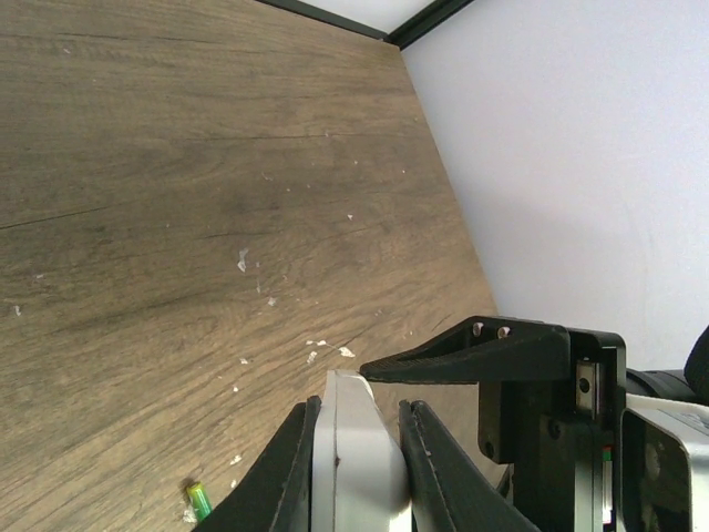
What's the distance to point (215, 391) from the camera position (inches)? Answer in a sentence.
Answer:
In camera coordinates, point (215, 391) has a depth of 13.1 inches.
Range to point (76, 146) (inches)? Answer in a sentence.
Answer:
Point (76, 146) has a depth from the camera of 12.0 inches.
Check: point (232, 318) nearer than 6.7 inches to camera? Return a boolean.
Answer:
false
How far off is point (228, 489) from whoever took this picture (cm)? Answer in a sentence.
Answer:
Measured from the camera, point (228, 489) is 32.0 centimetres away.
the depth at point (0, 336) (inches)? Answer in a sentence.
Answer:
Point (0, 336) lies at roughly 9.6 inches from the camera.
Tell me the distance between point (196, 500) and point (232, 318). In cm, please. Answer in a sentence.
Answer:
The straight-line distance between point (196, 500) and point (232, 318) is 13.5 centimetres.
